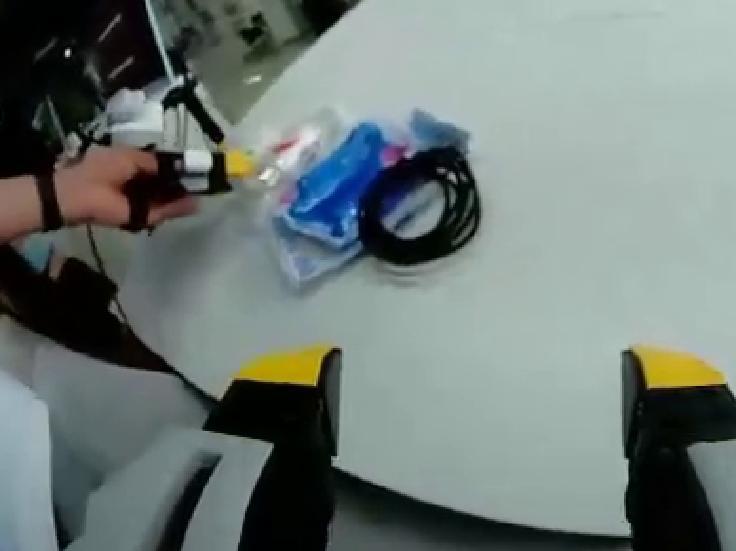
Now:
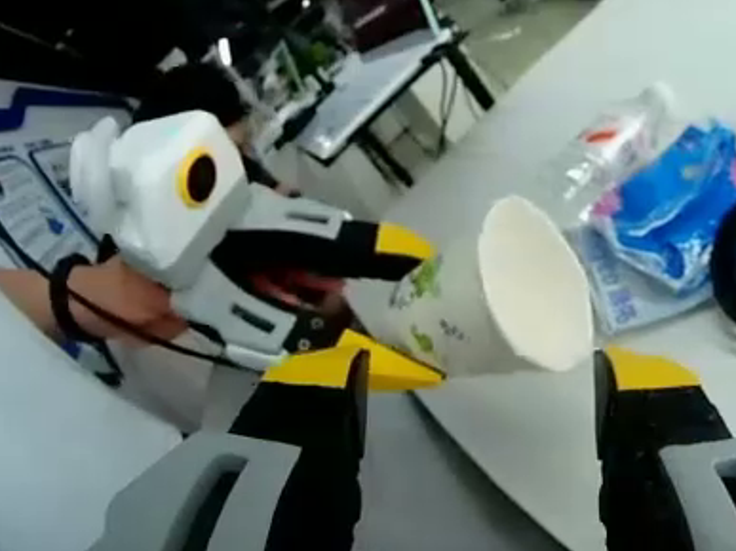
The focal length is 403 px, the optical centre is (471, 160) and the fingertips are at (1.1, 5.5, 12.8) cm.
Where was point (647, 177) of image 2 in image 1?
[318, 170]
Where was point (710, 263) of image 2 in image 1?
[360, 221]
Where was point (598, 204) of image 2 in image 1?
[282, 196]
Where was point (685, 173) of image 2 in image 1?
[343, 161]
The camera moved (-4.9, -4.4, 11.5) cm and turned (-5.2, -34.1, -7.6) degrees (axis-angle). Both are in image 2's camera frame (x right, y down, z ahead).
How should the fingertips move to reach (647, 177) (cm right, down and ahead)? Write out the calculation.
In image 1: (318, 170)
Lens distortion: too large to triangulate
Estimated depth ≈ 29.8 cm
Right of the camera ≈ 13.9 cm
Down from the camera ≈ 1.4 cm
Offset = (right, down, depth) − fingertips = (13.9, 1.4, 29.8) − (1.1, 5.5, 12.8) = (12.8, -4.1, 17.0) cm
Between the fingers? no
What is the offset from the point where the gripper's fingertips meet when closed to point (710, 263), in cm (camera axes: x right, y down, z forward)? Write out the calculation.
In image 1: (360, 221)
Lens distortion: too large to triangulate
Estimated depth ≈ 21.9 cm
Right of the camera ≈ 15.2 cm
Down from the camera ≈ 6.6 cm
Offset = (right, down, depth) − fingertips = (15.2, 6.6, 21.9) − (1.1, 5.5, 12.8) = (14.1, 1.1, 9.1) cm
Between the fingers? no
